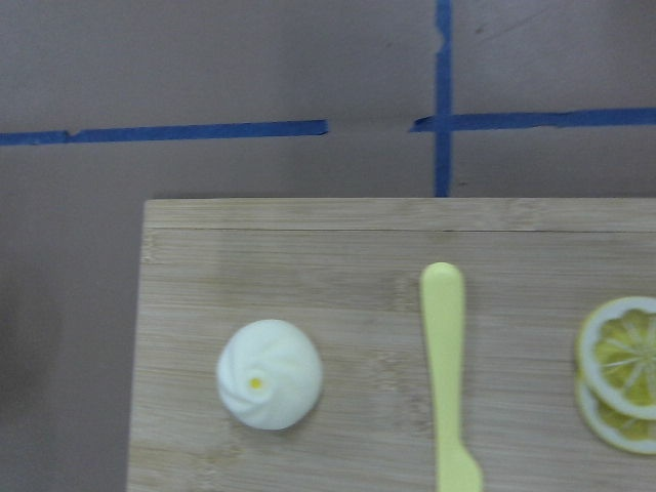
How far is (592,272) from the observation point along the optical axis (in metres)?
0.242

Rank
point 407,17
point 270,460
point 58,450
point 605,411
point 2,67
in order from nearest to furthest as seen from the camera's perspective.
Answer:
point 605,411 → point 270,460 → point 407,17 → point 58,450 → point 2,67

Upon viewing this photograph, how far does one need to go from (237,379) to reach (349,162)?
14.4 centimetres

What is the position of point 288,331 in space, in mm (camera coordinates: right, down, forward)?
(-22, 48, 260)

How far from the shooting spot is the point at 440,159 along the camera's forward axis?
0.282 metres

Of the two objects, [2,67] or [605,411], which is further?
[2,67]

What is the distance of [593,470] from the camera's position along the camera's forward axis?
0.762 ft

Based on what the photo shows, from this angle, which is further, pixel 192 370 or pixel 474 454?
pixel 192 370

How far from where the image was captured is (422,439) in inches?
10.05

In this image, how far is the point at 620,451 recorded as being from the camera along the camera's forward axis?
0.756ft

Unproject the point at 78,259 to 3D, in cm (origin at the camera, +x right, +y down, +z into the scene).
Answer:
(-17.7, 1.1, 33.4)

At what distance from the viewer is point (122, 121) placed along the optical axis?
1.103ft

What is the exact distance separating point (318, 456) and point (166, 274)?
145mm

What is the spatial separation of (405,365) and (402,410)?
24 millimetres

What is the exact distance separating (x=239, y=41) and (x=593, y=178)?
0.238 metres

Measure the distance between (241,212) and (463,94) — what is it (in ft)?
0.499

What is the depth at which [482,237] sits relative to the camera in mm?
259

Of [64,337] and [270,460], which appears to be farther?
[64,337]

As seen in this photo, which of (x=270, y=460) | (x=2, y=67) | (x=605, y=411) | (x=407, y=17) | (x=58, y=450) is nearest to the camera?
(x=605, y=411)

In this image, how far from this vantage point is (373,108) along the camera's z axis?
0.967ft

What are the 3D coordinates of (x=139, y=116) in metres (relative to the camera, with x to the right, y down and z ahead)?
(-0.133, -0.090, 0.333)

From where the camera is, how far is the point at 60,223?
34.0cm

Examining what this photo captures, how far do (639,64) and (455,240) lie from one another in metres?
0.141
